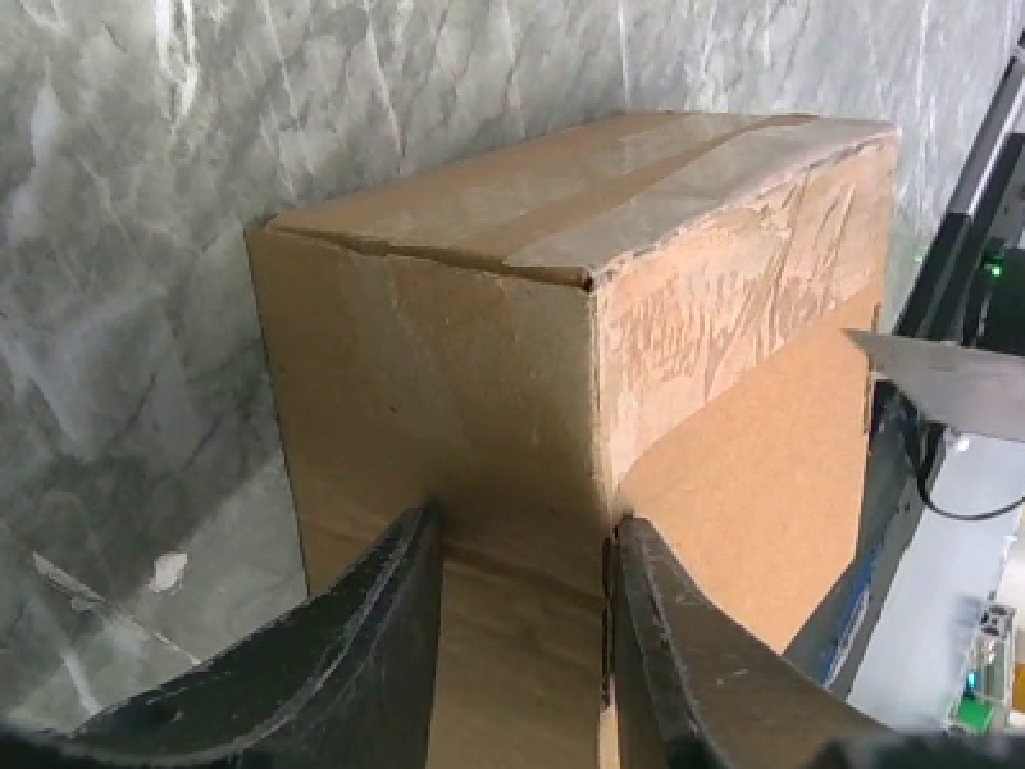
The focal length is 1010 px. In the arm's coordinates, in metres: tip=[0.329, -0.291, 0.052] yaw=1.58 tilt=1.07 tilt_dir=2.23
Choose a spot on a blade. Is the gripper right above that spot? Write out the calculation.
Blade: pixel (1018, 398)
Spot straight below the gripper: (328, 472)
Offset right in the image ≈ 0.005 m
Offset up in the image ≈ 0.031 m
Image right, in the arm's axes = (cos(yaw), sin(yaw)) = (cos(1.58), sin(1.58)) = (-0.009, 1.000)
Image up, in the arm's axes = (-sin(yaw), cos(yaw)) = (-1.000, -0.009)
Move = offset right * image right + offset up * image up = 0.005 * (-0.009, 1.000) + 0.031 * (-1.000, -0.009) = (-0.031, 0.005) m
New position = tip + move = (0.329, -0.291) + (-0.031, 0.005) = (0.298, -0.286) m
Distance to move = sqrt((-0.031)^2 + 0.005^2) = 0.031 m
Lined up (within 0.02 m)? 0.031 >= 0.02, so no
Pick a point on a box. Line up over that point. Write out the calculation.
Box: pixel (557, 334)
Spot straight below the gripper: (328, 472)
Offset right in the image ≈ -0.012 m, ignoring height (the point only appears right of the landing spot because of the viewpoint)
Offset up in the image ≈ 0.034 m
Image right, in the arm's axes = (cos(yaw), sin(yaw)) = (cos(1.58), sin(1.58)) = (-0.009, 1.000)
Image up, in the arm's axes = (-sin(yaw), cos(yaw)) = (-1.000, -0.009)
Move = offset right * image right + offset up * image up = -0.012 * (-0.009, 1.000) + 0.034 * (-1.000, -0.009) = (-0.034, -0.012) m
New position = tip + move = (0.329, -0.291) + (-0.034, -0.012) = (0.295, -0.303) m
Distance to move = sqrt((-0.034)^2 + (-0.012)^2) = 0.036 m
Lined up already (within 0.02 m)? 0.036 >= 0.02, so no
